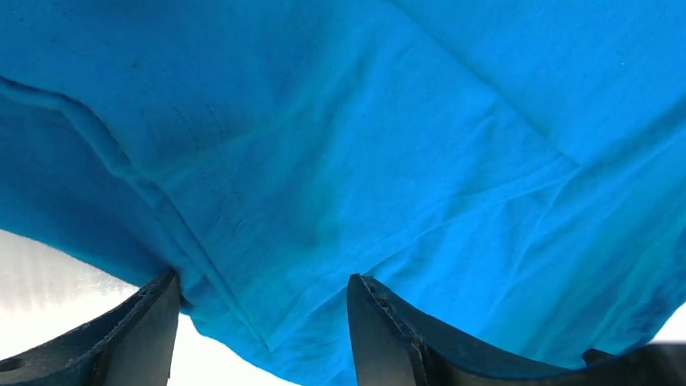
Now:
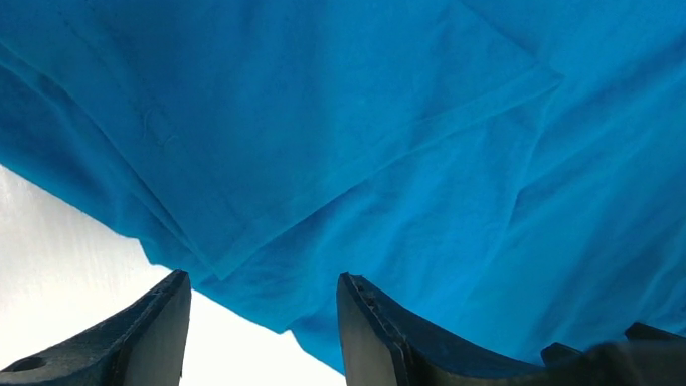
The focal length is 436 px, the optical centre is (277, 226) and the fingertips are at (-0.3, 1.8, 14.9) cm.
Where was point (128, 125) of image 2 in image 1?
[205, 212]
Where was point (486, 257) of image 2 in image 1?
[491, 308]
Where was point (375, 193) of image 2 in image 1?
[408, 258]
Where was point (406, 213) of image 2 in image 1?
[432, 274]
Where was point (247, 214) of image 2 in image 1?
[299, 286]
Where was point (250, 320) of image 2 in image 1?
[289, 380]
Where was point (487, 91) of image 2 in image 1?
[518, 177]
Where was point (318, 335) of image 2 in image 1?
out of view
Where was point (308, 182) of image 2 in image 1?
[355, 253]
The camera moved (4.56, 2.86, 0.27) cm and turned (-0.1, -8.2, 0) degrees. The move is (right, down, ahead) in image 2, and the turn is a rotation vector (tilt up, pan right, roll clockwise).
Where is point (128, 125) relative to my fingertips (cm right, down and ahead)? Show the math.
In image 1: (205, 212)
Lens distortion: small
Corrected for the turn = (205, 212) rotated by (0.1, 8.2, 0) degrees = (268, 211)
Parallax in x = 268 - 128 = 140 px
Pixels from centre = 268 - 277 = -9 px
Depth = (focal length · move right - pixels from centre · move ahead) / parallax = (436 · 4.56 - (-9) · 0.27) / 140 = (1988.16 - (-2.43)) / 140 = 1990.59 / 140 = 14.2 cm
Right of the camera = (x - centre x) · depth / focal length = (128 - 277) · 14.2 / 436 = -4.9 cm
Down from the camera = (y - centre y) · depth / focal length = (125 - 226) · 14.2 / 436 = -3.3 cm
Offset = (right, down, depth) - fingertips = (-4.9, -3.3, 14.2) - (-0.3, 1.8, 14.9) = (-4.6, -5.1, -0.7) cm
Between the fingers? no
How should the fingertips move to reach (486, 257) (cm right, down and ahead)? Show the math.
In image 1: (491, 308)
Lens distortion: small
Corrected for the turn = (491, 308) rotated by (0.1, 8.2, 0) degrees = (575, 314)
Parallax in x = 575 - 486 = 89 px
Pixels from centre = 575 - 277 = 298 px
Depth = (focal length · move right - pixels from centre · move ahead) / parallax = (436 · 4.56 - 298 · 0.27) / 89 = (1988.16 - 80.46) / 89 = 1907.7 / 89 = 21.4 cm
Right of the camera = (x - centre x) · depth / focal length = (486 - 277) · 21.4 / 436 = 10.3 cm
Down from the camera = (y - centre y) · depth / focal length = (257 - 226) · 21.4 / 436 = 1.5 cm
Offset = (right, down, depth) - fingertips = (10.3, 1.5, 21.4) - (-0.3, 1.8, 14.9) = (10.6, -0.3, 6.5) cm
Between the fingers? no
